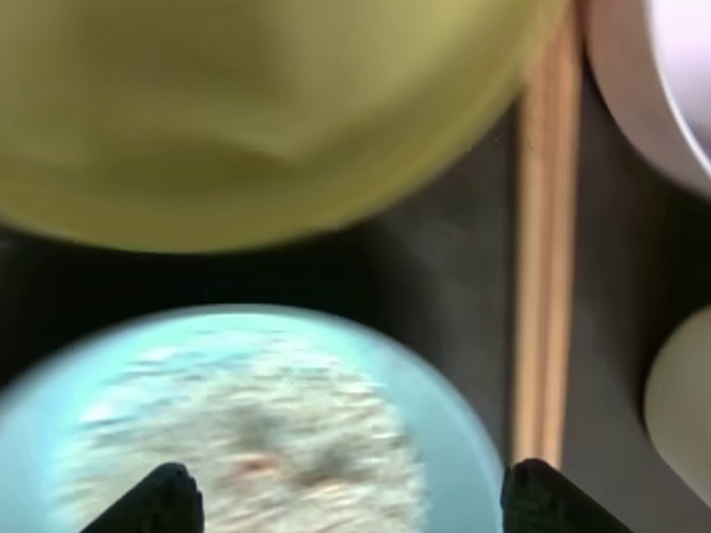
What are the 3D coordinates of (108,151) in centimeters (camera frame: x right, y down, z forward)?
(-6.0, -2.8, 16.1)

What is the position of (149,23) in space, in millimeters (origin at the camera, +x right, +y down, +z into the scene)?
(-49, -58, 158)

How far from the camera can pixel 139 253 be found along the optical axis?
167 mm

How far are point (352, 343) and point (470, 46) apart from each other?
0.083 meters

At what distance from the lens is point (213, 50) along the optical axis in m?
0.162

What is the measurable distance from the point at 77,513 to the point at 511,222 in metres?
0.137

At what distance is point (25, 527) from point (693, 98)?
21.1 centimetres

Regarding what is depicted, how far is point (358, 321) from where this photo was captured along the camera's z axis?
7.17 inches

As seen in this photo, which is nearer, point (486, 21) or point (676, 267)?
point (486, 21)

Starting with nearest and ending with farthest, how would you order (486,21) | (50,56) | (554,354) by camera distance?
(50,56), (486,21), (554,354)

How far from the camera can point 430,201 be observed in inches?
7.11

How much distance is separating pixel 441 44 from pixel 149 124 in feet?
0.252

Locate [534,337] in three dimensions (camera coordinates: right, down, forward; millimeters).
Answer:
(51, 20, 193)

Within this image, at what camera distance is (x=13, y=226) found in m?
0.160

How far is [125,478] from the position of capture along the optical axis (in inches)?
6.63

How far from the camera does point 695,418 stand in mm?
174

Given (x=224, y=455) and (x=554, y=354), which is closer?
(x=224, y=455)

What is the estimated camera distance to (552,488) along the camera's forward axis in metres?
0.081

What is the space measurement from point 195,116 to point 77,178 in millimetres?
32

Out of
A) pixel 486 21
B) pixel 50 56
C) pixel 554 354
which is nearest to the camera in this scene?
pixel 50 56

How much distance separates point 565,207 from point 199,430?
0.116m

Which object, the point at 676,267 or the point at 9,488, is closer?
the point at 9,488

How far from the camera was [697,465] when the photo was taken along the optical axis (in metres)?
0.175
